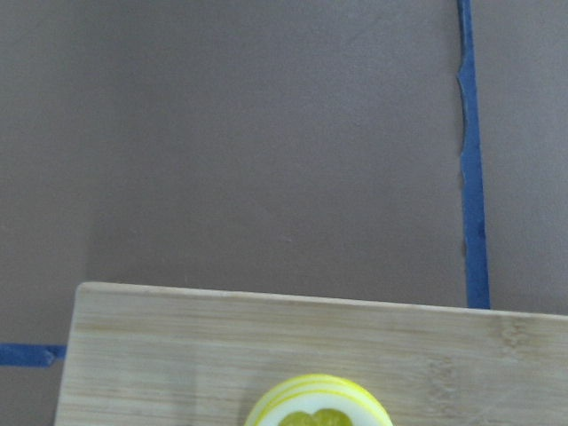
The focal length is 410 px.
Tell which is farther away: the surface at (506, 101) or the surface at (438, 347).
The surface at (506, 101)
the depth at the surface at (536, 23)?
Around 21.6cm
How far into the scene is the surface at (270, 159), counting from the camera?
Around 20.6cm
